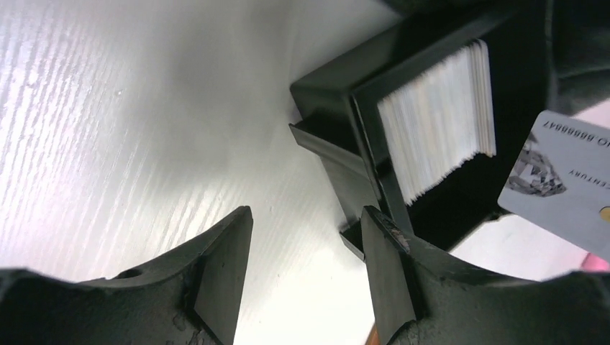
**Question:** Find the distance between the surface at (168, 231) and the camera. Give it in m.
**Answer:** 0.167

**Question:** Is the surface at (115, 310) more distant from the camera than 0.025 metres?
**Answer:** yep

**Question:** How far is it from the surface at (449, 42) over to the surface at (168, 231), in m?
**Answer:** 0.161

**Question:** Guess how far the surface at (250, 141) is from the lens. Give it in m.
**Answer:** 0.172

